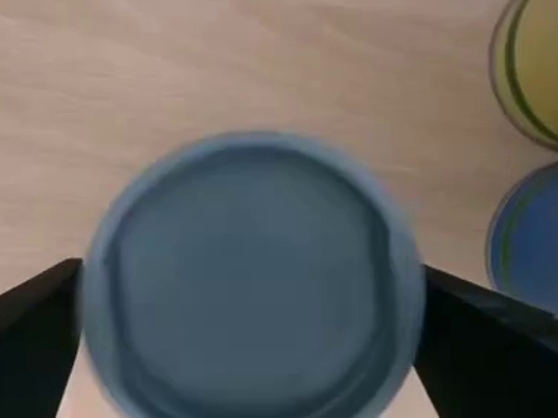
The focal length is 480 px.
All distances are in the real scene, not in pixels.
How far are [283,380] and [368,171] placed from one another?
0.10m

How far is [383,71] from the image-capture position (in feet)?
0.59

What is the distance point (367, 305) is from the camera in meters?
0.10

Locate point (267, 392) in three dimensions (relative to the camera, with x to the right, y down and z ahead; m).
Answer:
(-0.003, 0.038, 0.099)

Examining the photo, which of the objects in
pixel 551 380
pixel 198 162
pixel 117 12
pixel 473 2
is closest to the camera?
pixel 551 380

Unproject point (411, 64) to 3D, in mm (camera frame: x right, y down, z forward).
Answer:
(48, -53, 183)

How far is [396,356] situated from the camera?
3.91 inches

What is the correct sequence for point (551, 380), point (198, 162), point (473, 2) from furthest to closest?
point (473, 2) → point (198, 162) → point (551, 380)

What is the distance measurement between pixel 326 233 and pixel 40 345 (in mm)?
57

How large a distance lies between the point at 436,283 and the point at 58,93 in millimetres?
138

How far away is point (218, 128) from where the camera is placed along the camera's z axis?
172mm

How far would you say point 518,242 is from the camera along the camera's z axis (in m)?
0.18

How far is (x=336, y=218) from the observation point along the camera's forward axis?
0.324 feet

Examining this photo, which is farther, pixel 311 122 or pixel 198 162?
pixel 311 122

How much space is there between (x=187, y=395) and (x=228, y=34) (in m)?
0.12

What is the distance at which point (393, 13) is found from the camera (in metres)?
0.18

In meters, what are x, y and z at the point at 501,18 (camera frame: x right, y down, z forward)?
(0.080, -0.070, 0.187)

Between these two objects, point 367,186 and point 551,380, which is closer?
point 551,380

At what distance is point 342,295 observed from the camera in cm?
10.0

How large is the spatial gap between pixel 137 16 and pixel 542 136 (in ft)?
0.50

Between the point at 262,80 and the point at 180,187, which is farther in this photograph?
the point at 262,80

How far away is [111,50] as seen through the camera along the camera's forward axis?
0.533 ft

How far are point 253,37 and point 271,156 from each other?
0.09m
